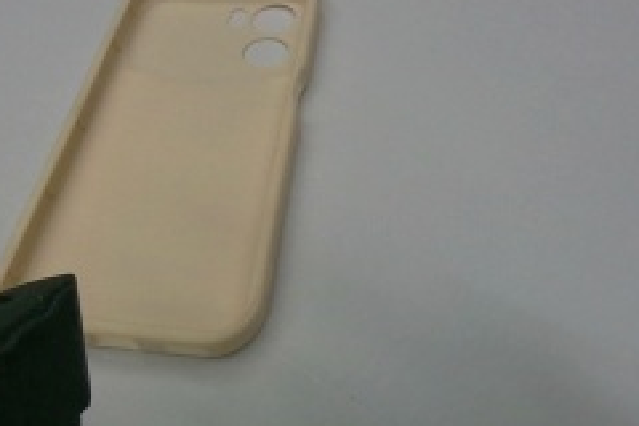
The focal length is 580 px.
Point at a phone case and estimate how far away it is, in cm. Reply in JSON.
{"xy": [150, 219], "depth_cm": 18.8}
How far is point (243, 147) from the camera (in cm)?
20.2
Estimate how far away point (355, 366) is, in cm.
15.8
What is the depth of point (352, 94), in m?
0.213
